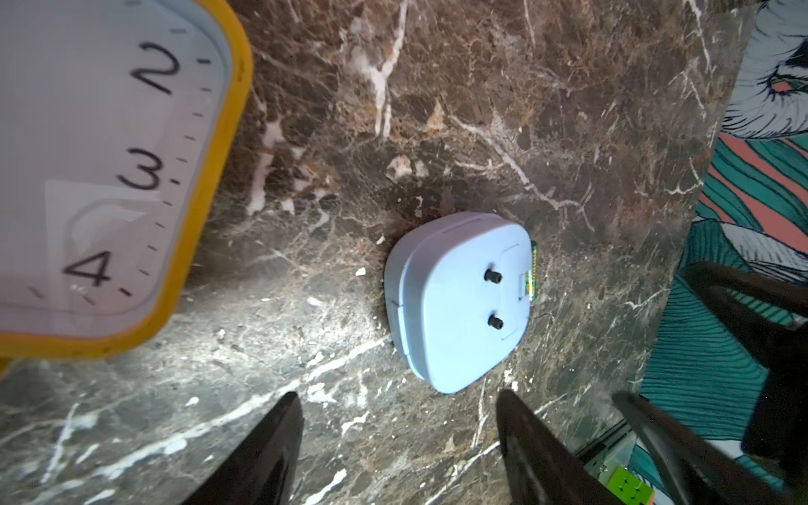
- How far is it, along the gripper's heading, from the fingertips to the alarm at (x=127, y=79)?
- 2.4 cm.
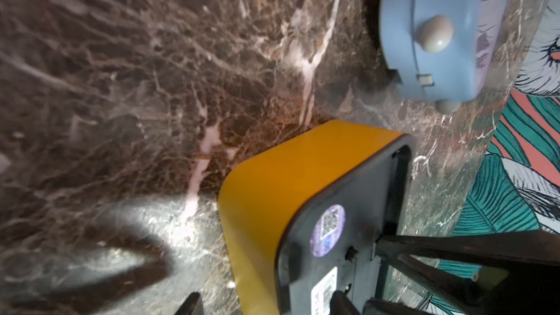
- How far is it, along the gripper's heading, from the fingertips to the light-blue gadget at (x=444, y=2)?
- 5.6 cm.
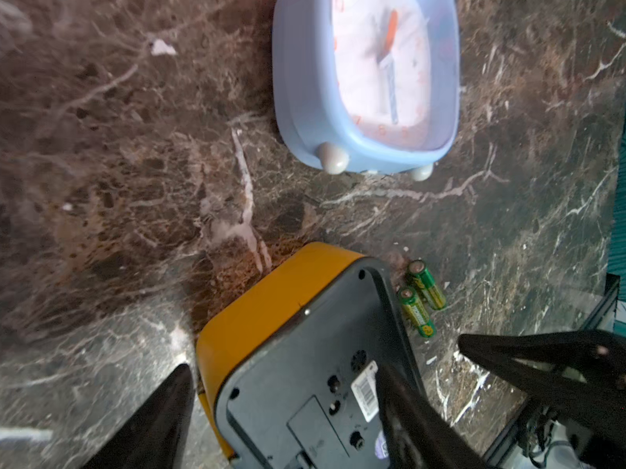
- How far is it, along the gripper's heading, from the fingertips to the alarm at (x=366, y=57)?
- 7.3 cm.
